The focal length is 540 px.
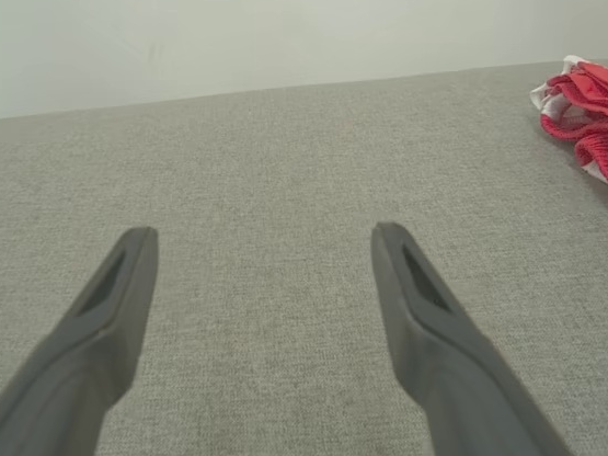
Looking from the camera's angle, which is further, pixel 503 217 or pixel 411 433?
pixel 503 217

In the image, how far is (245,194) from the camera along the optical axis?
299 mm

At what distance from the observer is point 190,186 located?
0.31m

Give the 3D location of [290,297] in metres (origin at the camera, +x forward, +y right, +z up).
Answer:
(0.232, -0.006, -0.030)

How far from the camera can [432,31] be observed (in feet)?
1.95

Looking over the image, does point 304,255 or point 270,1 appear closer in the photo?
point 304,255

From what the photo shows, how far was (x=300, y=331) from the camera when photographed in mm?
218

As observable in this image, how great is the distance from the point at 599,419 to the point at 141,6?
22.13 inches

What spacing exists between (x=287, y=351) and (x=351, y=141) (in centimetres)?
17.4

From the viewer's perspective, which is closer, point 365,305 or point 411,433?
point 411,433

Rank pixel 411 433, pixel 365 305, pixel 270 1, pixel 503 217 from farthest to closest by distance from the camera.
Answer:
pixel 270 1 > pixel 503 217 > pixel 365 305 > pixel 411 433

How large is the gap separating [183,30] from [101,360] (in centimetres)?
56.5

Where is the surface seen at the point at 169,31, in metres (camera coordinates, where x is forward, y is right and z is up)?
(0.581, -0.149, 0.218)

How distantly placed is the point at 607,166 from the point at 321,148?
0.519 ft

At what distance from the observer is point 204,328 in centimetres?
22.2

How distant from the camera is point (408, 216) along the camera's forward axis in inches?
10.71

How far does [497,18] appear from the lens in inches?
23.24

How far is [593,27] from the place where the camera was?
1.968 feet

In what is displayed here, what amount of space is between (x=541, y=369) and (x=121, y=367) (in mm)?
166

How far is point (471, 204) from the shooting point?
0.910 ft

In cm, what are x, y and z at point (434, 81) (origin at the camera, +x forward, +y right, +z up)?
(44.3, 10.8, 12.1)

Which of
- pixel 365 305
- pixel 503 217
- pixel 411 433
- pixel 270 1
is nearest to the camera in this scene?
pixel 411 433

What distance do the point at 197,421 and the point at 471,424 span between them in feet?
0.46
